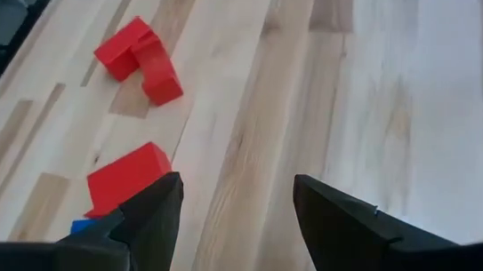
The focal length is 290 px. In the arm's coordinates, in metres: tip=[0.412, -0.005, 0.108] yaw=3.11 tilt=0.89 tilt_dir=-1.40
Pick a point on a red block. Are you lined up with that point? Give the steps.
Red block: at (116, 182)
Going straight down, the gripper lands at: (266, 237)
Error right in the picture ≈ -0.107 m
Error up in the picture ≈ 0.039 m
Picture right, in the arm's axes = (cos(yaw), sin(yaw)) = (cos(3.11), sin(3.11)) = (-1.000, 0.032)
Picture up, in the arm's axes = (-sin(yaw), cos(yaw)) = (-0.032, -1.000)
Move = error right × picture right + error up × picture up = -0.107 × (-1.000, 0.032) + 0.039 × (-0.032, -1.000) = (0.106, -0.042) m
Goal = tip + move = (0.412, -0.005) + (0.106, -0.042) = (0.518, -0.047) m
Distance to move = √(0.106² + (-0.042)²) = 0.114 m
Lined up (within 0.02 m)? 0.114 ≥ 0.02, so no
